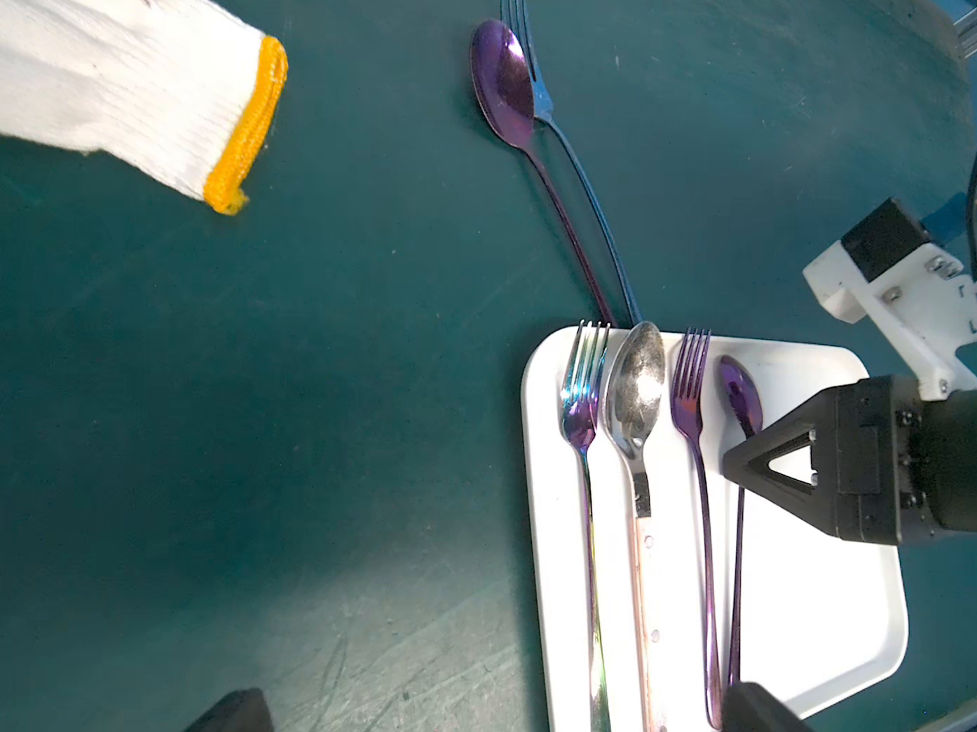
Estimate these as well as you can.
> Sideways distance, fingertips to the blue fork located at <542, 103>? I need it in millimeters. Count left as positive.
-24
> Please say whether the purple spoon located at <739, 396> lies to the right of the robot's hand. Return a boolean.
true
> How far ahead of the fingertips is the purple fork located at <692, 408>, measured along the gripper's pointing direction? I need it in millimeters.
187
> Is the purple fork located at <692, 408> located at the right of the gripper, in this picture? Return a boolean.
true
> Give the depth of the silver spoon located at <634, 401> relative to the camera. I need it in millimeters.
245
> Does the end effector need a leftward or rightward shift to align with the rainbow fork located at <582, 436>?
right
> wrist cam: the blue fork located at <542, 103> above or below the jaws' center line, how far
I need it in millimeters. Use signs: + is down.
-112
